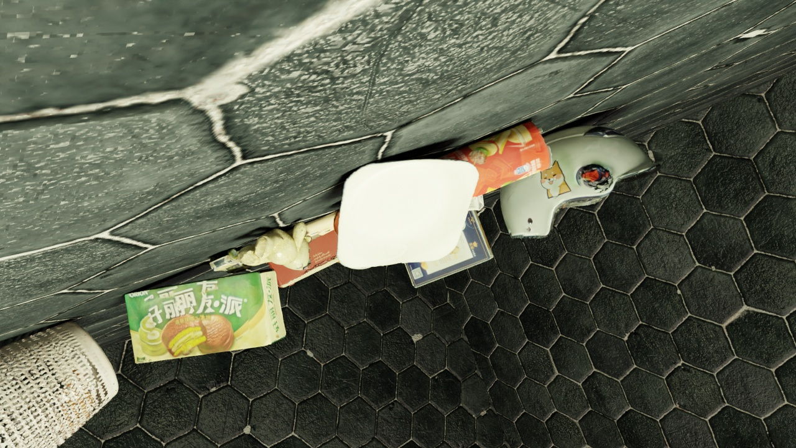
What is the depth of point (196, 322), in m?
0.87
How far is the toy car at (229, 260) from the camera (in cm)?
88.5
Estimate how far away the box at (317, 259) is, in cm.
109.5
